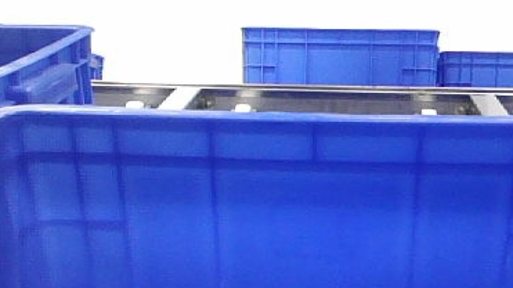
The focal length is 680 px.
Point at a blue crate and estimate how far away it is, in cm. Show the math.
Location: (286, 56)
Opposite edges: (243, 55), (437, 58)
Size in the image = √((437 - 243)² + (58 - 55)²) = 194 px
Real size ≈ 42.8 cm
Distance = focal length · real size / size in the image = 680 · 42.8 / 194 = 150.0 cm
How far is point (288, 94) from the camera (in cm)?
113.6
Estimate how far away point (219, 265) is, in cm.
49.2
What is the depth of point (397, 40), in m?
1.496
